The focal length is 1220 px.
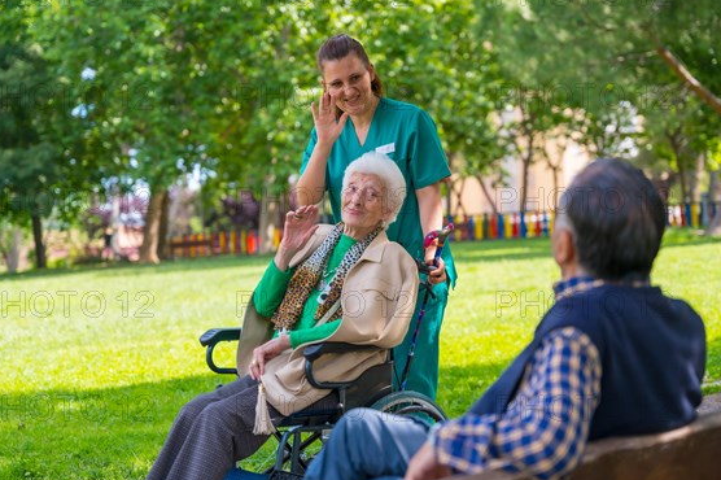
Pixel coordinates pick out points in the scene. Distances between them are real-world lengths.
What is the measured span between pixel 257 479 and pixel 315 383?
0.38 metres

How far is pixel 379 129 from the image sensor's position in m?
4.98

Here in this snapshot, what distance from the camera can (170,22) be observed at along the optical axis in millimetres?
31368

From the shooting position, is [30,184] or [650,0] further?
[30,184]

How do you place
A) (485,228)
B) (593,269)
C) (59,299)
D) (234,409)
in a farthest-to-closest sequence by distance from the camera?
(485,228) > (59,299) > (234,409) > (593,269)

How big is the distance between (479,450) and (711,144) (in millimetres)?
39013

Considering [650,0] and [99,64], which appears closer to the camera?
[650,0]

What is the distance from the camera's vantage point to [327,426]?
4217 mm

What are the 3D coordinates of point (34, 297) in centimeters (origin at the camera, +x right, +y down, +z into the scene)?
(-558, 99, 2097)

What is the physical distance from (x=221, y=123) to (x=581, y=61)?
1361 centimetres

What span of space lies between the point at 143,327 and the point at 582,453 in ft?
40.3

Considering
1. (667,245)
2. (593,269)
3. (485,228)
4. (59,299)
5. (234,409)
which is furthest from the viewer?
(485,228)

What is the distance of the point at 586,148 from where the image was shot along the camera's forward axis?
45.6 metres

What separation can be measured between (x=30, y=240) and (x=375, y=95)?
6722cm

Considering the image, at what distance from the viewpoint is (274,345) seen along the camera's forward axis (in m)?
4.31

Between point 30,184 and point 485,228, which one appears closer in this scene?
point 30,184

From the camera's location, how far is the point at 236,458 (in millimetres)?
4085

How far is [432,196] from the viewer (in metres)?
4.94

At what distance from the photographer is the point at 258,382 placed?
4.33 metres

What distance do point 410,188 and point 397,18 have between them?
84.6 feet

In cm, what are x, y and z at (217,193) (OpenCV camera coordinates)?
(-479, -154, 4091)

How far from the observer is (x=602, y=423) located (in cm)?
247

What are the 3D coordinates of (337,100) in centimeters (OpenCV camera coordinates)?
(-9, -56, 489)
